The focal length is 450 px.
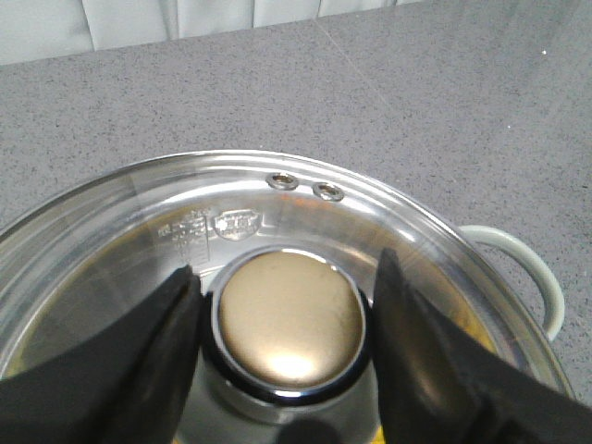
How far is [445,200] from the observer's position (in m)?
0.42

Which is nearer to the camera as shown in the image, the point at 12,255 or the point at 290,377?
the point at 290,377

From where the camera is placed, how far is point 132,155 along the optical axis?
0.42 m

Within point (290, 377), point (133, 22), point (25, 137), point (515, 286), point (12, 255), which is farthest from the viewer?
point (133, 22)

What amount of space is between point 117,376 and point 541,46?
27.58 inches

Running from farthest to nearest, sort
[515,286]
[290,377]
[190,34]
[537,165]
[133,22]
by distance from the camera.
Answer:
[190,34], [133,22], [537,165], [515,286], [290,377]

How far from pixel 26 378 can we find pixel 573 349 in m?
0.38

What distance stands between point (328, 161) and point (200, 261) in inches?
10.78

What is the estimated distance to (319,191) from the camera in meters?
0.19

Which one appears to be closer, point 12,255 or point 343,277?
point 343,277

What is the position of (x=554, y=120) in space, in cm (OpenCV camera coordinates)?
(29.1, -9.1, 51.6)

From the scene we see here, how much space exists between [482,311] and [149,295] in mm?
135

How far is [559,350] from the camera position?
33.8 centimetres

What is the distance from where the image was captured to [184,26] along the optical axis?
1.772 ft

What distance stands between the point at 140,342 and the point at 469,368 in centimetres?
5.5

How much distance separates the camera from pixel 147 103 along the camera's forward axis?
1.529ft

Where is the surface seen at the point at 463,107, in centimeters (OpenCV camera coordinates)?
(18.8, -10.6, 51.5)

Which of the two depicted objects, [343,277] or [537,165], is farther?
[537,165]

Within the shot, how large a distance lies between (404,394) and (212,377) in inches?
1.66

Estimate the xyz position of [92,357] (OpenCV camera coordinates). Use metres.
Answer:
(-0.032, 0.025, 0.072)

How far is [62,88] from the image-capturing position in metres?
0.47

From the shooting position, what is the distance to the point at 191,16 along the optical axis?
535 mm

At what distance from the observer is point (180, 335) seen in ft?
0.30
